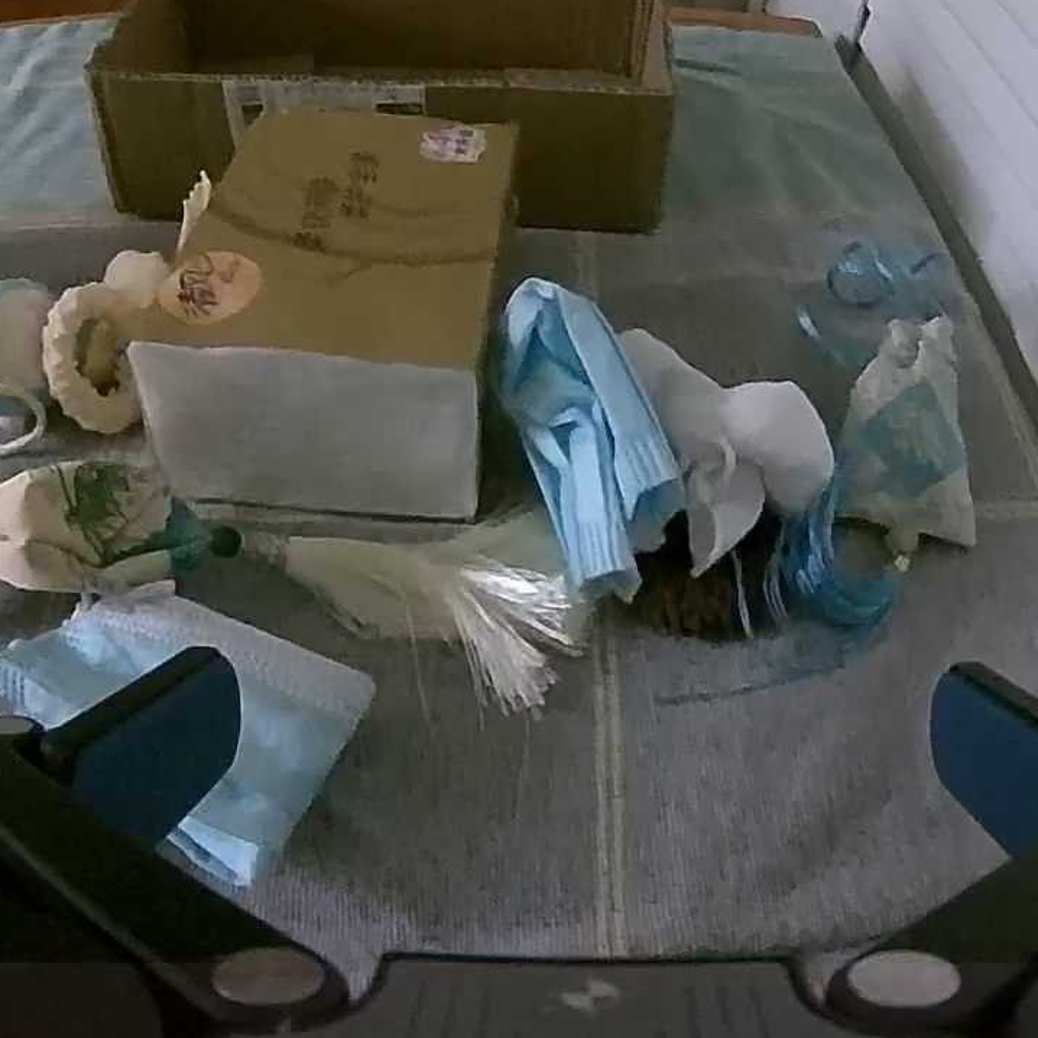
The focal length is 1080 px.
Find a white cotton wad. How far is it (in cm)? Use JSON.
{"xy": [751, 445], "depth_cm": 28.0}
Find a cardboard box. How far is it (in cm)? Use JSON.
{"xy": [308, 347], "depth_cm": 26.8}
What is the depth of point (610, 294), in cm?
38.4
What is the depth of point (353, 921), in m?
0.220
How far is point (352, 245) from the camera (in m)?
0.299
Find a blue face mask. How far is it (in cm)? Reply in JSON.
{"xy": [301, 700], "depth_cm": 23.6}
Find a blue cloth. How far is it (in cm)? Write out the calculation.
Location: (606, 472)
Edge pixels: (529, 280), (634, 554)
Span in the image = √((634 - 529)² + (554 - 280)²) = 293 px
Real span ≈ 7.9 cm
Distance = focal length × real span / span in the image = 1080 × 7.9 / 293 = 29.1 cm
